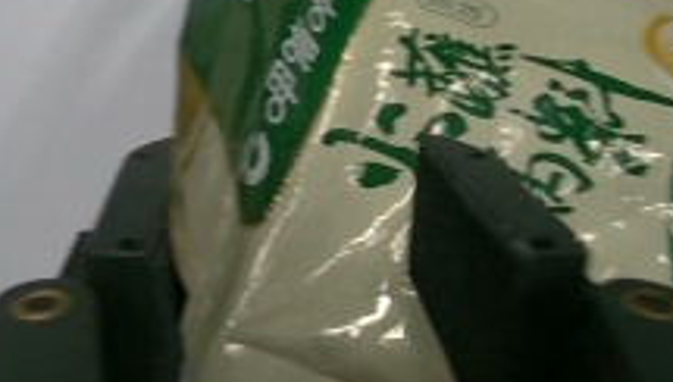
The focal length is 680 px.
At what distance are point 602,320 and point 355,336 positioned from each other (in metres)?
0.05

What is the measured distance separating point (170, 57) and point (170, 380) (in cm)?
8.3

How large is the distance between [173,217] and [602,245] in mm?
77

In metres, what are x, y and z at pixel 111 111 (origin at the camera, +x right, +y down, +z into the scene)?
(-0.046, -0.016, 0.133)

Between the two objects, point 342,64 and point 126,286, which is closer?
point 126,286

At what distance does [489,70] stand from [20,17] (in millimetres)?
100

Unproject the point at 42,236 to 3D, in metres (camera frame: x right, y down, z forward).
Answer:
(-0.055, 0.009, 0.122)

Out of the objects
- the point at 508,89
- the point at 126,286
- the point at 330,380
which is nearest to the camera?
the point at 126,286

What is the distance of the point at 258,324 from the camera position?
11.6 cm

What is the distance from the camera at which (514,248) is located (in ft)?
0.25

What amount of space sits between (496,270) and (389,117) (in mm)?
60

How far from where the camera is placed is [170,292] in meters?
0.08

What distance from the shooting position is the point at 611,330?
0.07 m

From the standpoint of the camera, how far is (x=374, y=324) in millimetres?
117

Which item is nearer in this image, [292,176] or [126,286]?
[126,286]

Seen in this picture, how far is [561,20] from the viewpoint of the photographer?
149 mm

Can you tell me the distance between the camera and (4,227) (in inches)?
4.78

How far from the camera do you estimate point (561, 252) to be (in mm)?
75

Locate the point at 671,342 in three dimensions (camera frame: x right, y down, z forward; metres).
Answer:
(0.031, 0.014, 0.069)

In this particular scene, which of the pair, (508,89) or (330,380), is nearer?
(330,380)

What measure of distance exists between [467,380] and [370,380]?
0.03m

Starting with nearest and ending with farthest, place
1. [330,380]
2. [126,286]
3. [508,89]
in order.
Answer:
[126,286]
[330,380]
[508,89]

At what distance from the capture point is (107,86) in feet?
0.44
